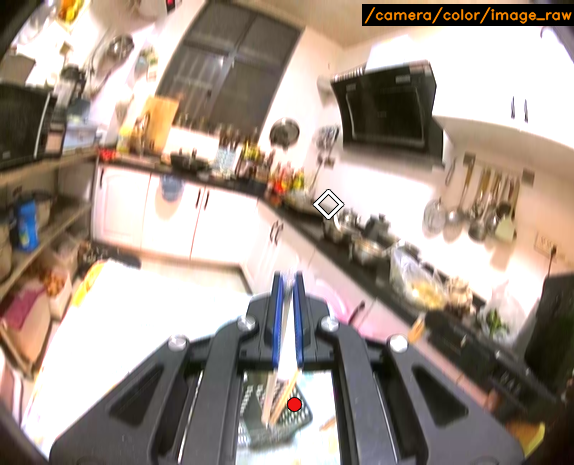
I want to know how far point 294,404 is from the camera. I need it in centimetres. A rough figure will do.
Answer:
26
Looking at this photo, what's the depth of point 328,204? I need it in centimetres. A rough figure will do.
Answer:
182
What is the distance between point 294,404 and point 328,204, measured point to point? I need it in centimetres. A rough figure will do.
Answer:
166
